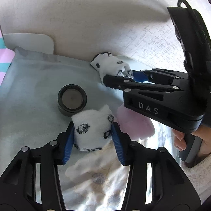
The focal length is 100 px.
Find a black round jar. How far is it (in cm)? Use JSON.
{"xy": [72, 100], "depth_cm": 13.5}
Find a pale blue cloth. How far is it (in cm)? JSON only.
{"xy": [32, 84], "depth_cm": 13.8}
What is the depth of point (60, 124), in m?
0.139
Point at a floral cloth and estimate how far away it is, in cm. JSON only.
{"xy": [100, 175], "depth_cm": 13.2}
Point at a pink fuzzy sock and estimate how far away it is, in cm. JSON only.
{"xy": [134, 125], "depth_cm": 12.2}
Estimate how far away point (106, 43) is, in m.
0.168
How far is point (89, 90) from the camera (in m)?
0.174
